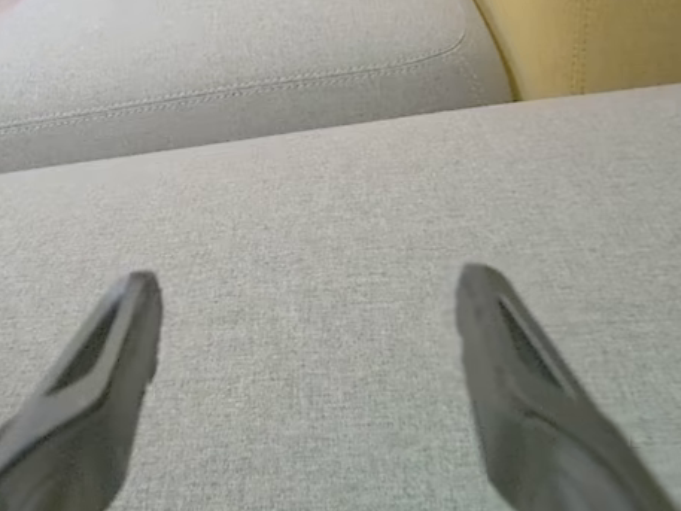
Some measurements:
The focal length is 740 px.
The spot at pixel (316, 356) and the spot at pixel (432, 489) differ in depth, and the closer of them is the spot at pixel (432, 489).
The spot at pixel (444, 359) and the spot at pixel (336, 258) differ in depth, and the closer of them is the spot at pixel (444, 359).
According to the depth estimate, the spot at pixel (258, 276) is 31 centimetres from the camera.
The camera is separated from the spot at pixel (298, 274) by 30 centimetres.
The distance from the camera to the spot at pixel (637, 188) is 33 centimetres.
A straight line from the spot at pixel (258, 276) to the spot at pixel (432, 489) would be 12 centimetres long.
